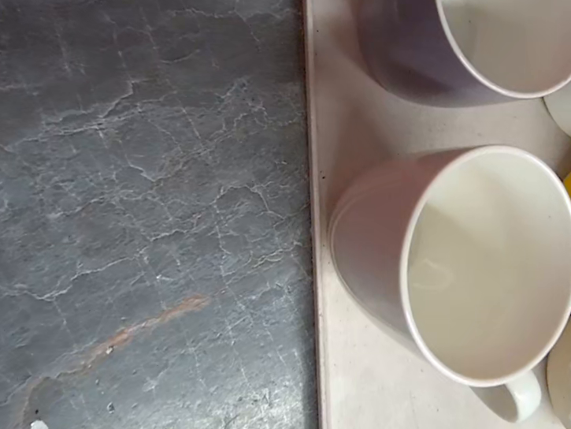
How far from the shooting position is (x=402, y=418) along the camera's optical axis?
11.53 inches

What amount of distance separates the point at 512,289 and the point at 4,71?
229mm

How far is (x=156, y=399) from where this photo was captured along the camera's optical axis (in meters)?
0.260

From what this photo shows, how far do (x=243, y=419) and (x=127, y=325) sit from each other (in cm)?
7.1

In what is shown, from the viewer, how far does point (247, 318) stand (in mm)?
268

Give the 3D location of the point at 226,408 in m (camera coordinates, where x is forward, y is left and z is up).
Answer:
(0.269, 0.026, -0.087)

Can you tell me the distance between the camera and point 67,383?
25.0cm

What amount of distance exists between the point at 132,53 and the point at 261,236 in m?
0.098

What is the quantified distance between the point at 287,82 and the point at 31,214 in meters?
0.124

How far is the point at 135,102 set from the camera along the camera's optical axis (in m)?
0.248

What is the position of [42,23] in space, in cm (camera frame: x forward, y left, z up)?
(23.6, 9.9, 7.5)

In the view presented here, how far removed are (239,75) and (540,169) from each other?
14.5 cm

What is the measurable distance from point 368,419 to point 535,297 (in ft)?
0.393

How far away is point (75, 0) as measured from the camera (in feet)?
0.783

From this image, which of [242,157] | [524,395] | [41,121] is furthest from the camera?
[242,157]

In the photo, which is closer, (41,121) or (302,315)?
(41,121)

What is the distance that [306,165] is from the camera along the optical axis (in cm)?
27.0

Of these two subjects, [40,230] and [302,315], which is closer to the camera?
[40,230]

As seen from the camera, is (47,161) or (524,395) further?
(47,161)

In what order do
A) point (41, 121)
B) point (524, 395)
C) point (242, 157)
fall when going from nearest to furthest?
point (524, 395), point (41, 121), point (242, 157)

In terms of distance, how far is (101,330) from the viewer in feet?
0.827

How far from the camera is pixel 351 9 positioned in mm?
266

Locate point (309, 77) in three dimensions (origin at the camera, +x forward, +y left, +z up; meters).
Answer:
(0.256, -0.013, 0.062)
